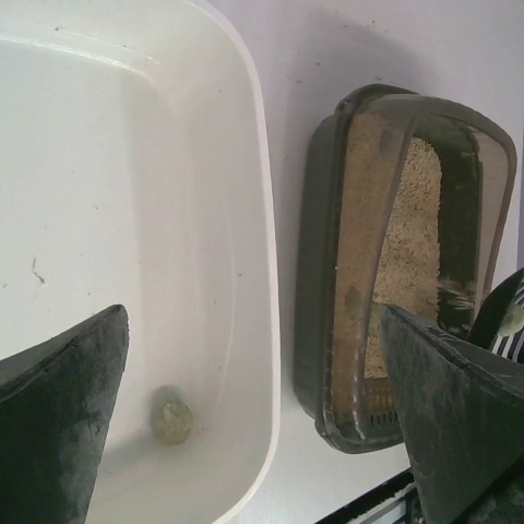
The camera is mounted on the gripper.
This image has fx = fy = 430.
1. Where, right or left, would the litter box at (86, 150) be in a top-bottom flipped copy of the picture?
left
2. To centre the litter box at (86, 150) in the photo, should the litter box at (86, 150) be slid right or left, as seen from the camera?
right
